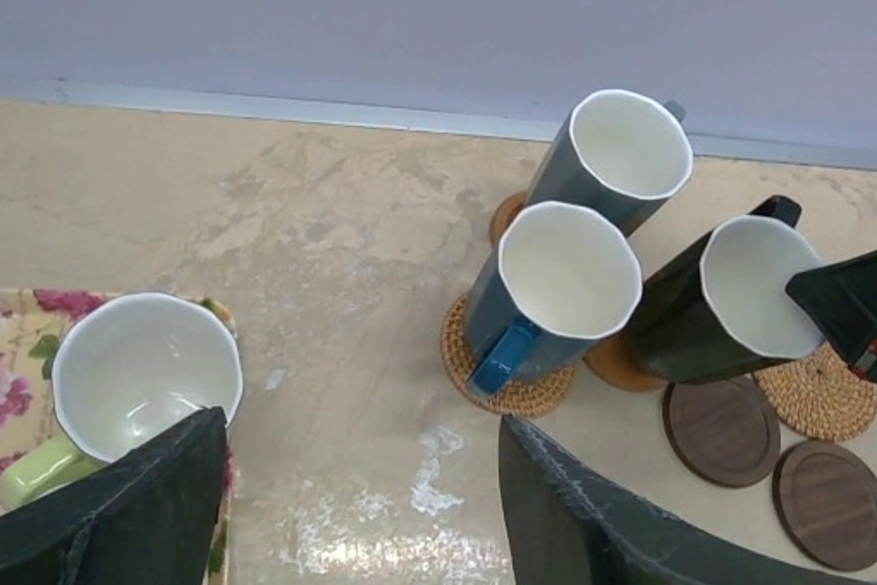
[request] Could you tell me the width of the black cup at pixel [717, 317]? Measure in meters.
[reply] ~0.078 metres
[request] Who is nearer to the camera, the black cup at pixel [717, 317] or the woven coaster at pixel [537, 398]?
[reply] the black cup
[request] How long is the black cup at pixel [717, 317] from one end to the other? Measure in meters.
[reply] ~0.123 metres
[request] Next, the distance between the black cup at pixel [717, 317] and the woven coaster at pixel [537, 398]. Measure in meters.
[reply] ~0.138 metres
